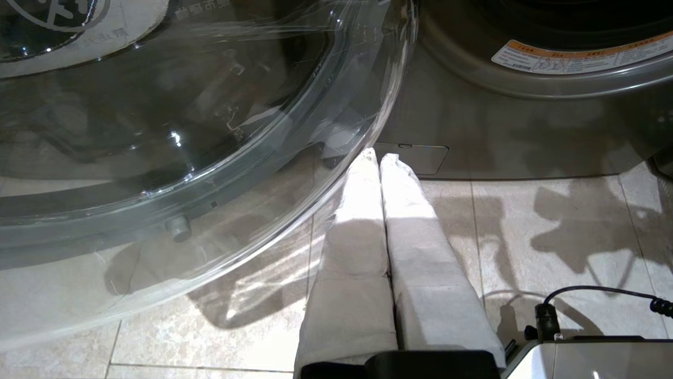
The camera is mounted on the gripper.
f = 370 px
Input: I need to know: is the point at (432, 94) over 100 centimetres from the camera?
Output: No.
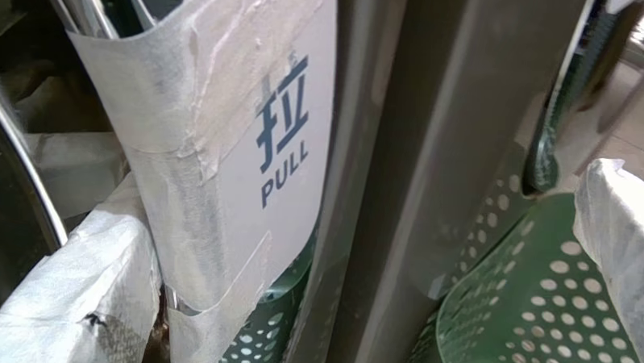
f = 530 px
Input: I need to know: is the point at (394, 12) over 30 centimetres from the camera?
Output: No.
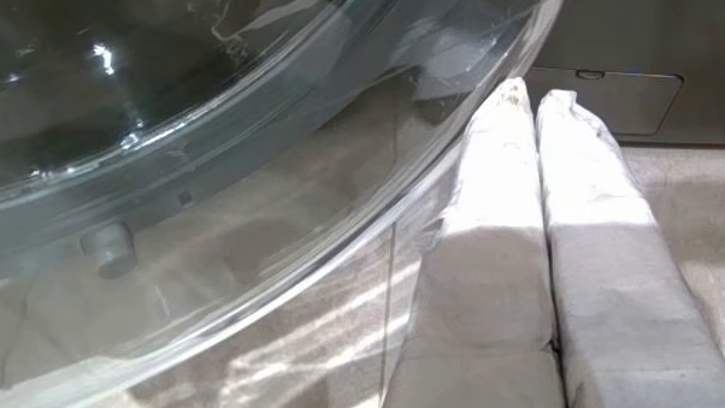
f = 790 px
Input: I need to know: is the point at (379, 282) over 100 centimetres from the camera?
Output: No.
